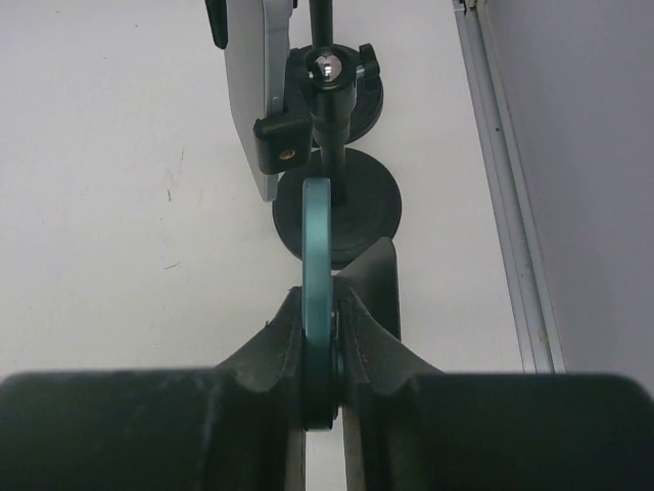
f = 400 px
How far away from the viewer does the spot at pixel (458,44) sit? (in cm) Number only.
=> 41.1
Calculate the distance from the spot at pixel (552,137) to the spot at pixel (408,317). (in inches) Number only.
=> 8.1
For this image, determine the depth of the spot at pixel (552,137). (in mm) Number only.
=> 350
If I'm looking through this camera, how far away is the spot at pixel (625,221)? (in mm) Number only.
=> 270
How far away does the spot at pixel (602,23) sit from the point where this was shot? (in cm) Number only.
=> 28.4
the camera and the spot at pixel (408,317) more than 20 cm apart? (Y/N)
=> Y
